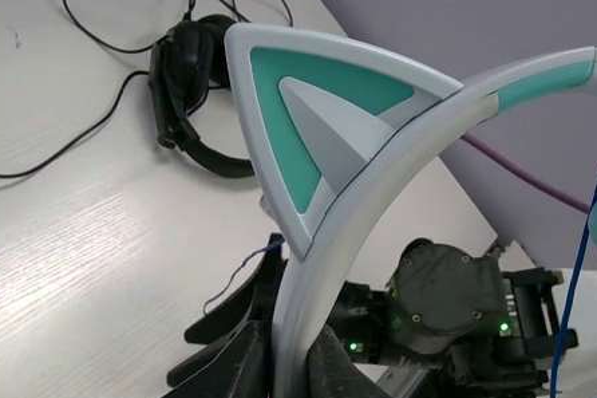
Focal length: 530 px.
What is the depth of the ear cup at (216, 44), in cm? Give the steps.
Actual span ≈ 7.4 cm
Edge pixels: (216, 15), (216, 83)
Span in the image = 83 - 15 = 68 px
Distance = focal length × actual span / span in the image = 530 × 7.4 / 68 = 57.7 cm
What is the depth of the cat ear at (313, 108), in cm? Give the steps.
Actual span ≈ 4.0 cm
Edge pixels: (229, 30), (369, 160)
Span in the image = √((369 - 229)² + (160 - 30)²) = 191 px
Distance = focal length × actual span / span in the image = 530 × 4.0 / 191 = 11.1 cm
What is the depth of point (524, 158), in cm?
75.3
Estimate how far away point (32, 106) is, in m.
0.500
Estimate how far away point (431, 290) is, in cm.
30.9
